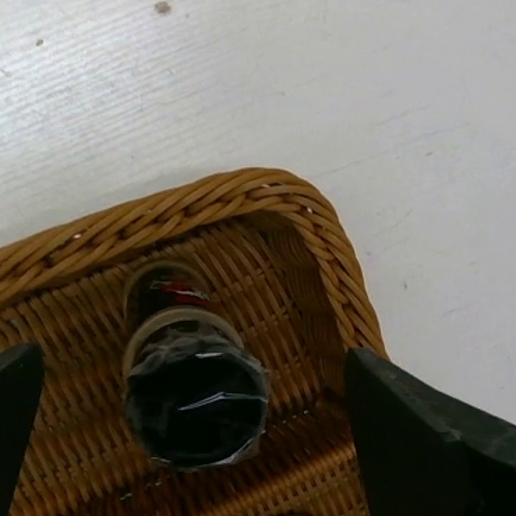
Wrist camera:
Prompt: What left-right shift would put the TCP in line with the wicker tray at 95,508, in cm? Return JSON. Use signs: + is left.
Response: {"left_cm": 4.9}

